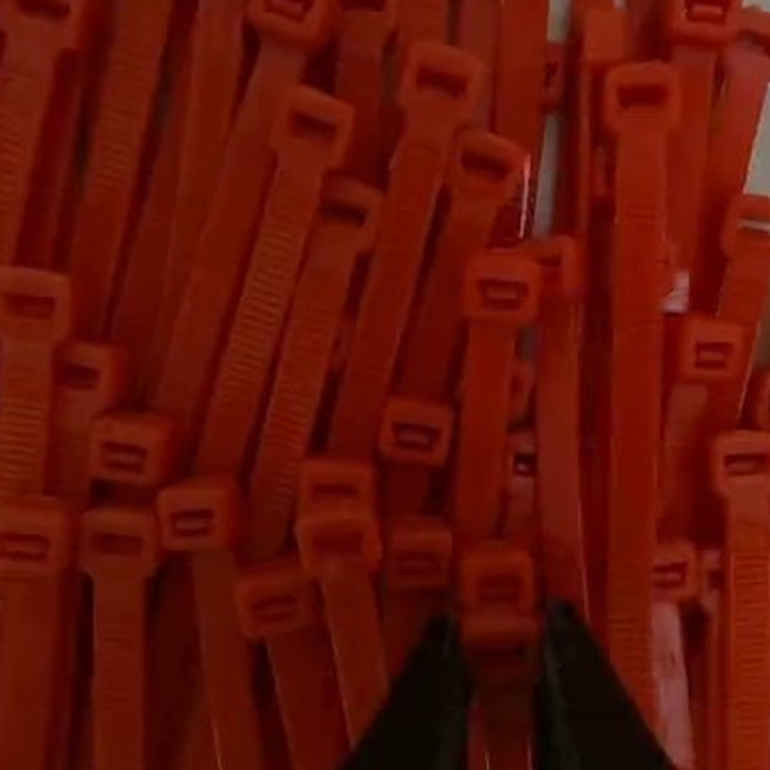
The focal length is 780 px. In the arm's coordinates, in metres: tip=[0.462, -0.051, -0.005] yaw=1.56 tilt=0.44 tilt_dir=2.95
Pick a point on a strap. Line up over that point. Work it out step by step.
Strap: at (440, 84)
Where the gripper would land: (501, 638)
Offset right in the image: about -0.007 m
Offset up in the image: about 0.070 m
Image right, in the arm's axes = (cos(yaw), sin(yaw)) = (cos(1.56), sin(1.56)) = (0.011, 1.000)
Image up, in the arm's axes = (-sin(yaw), cos(yaw)) = (-1.000, 0.011)
Move = offset right * image right + offset up * image up = -0.007 * (0.011, 1.000) + 0.070 * (-1.000, 0.011) = (-0.070, -0.006) m
Target = tip + move = (0.462, -0.051) + (-0.070, -0.006) = (0.392, -0.057) m
Distance to move = sqrt((-0.070)^2 + (-0.006)^2) = 0.070 m
Lined up before the move (within 0.02 m)? 0.070 >= 0.02, so no
